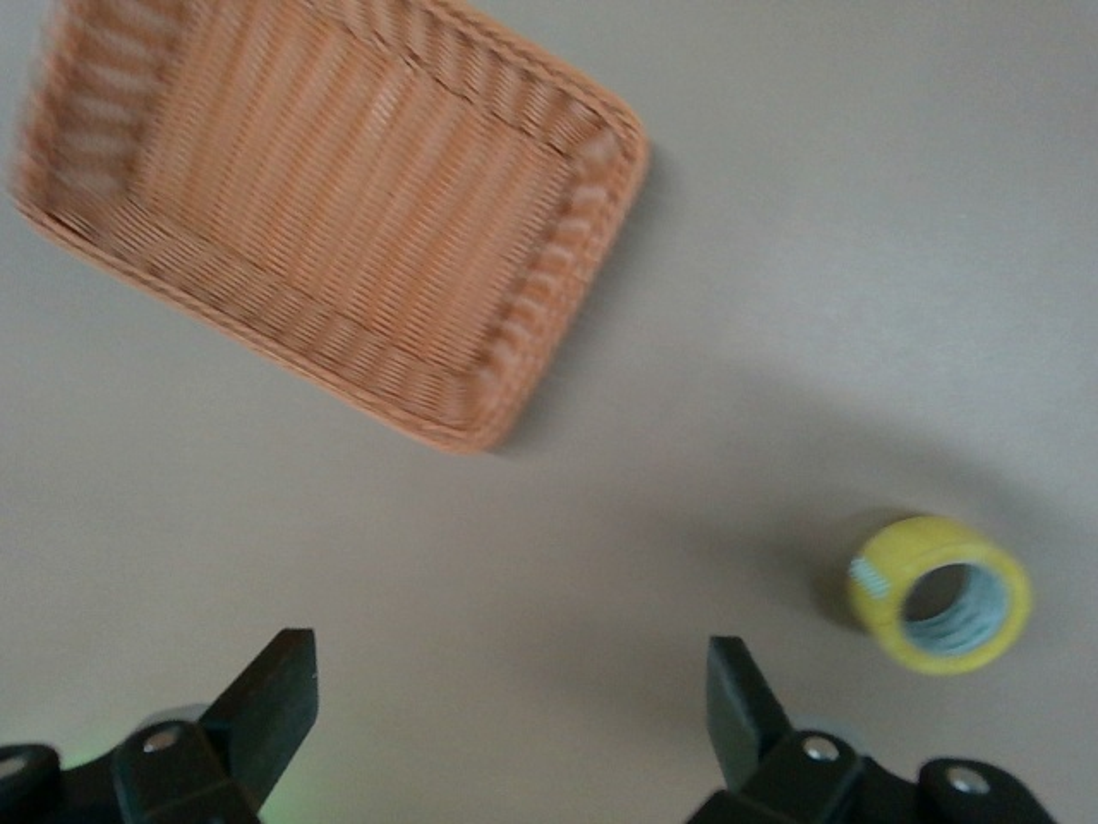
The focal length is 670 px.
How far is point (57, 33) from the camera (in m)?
0.384
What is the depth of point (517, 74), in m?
0.399
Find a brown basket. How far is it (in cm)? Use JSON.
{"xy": [374, 187], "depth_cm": 45.9}
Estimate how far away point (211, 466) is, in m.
0.514
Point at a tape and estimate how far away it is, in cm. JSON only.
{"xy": [954, 642], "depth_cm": 50.3}
